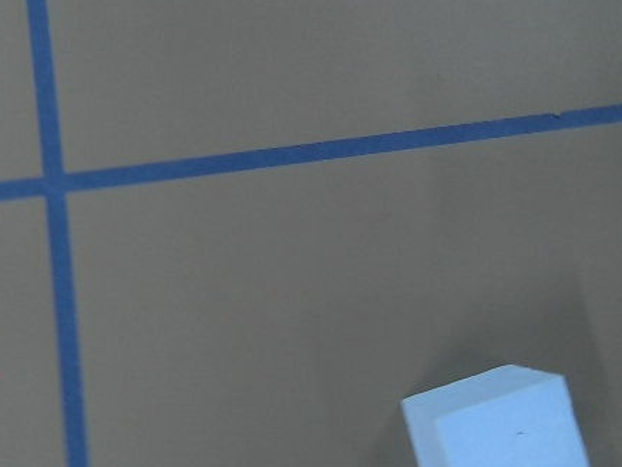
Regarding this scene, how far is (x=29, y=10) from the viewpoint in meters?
0.340

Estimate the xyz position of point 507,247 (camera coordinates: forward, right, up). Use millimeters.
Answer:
(350, 104, -7)

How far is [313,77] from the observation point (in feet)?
1.150

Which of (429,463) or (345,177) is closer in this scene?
(429,463)

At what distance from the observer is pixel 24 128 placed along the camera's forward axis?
1.093ft

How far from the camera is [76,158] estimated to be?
13.14 inches

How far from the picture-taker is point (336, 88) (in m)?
0.351

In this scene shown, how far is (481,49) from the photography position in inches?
14.23

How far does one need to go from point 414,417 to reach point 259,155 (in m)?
0.152

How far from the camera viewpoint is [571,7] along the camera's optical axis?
370 mm

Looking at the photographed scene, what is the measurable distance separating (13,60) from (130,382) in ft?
0.566

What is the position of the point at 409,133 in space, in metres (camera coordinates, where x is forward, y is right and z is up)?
(0.352, 0.053, 0.054)

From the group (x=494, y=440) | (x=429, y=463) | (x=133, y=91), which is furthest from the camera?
(x=133, y=91)

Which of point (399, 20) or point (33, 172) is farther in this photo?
point (399, 20)

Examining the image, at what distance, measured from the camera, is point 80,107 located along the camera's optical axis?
0.337 m

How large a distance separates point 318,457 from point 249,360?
0.058 m

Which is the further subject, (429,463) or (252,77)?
(252,77)

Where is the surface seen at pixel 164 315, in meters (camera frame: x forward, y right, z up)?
(0.329, -0.072, -0.040)

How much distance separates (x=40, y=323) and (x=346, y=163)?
0.563 ft

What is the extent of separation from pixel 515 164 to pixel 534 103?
37mm

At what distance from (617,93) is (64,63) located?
0.299m

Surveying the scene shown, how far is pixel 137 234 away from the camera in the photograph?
33.2 cm

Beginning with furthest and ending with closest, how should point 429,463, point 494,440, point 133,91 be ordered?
point 133,91 → point 429,463 → point 494,440
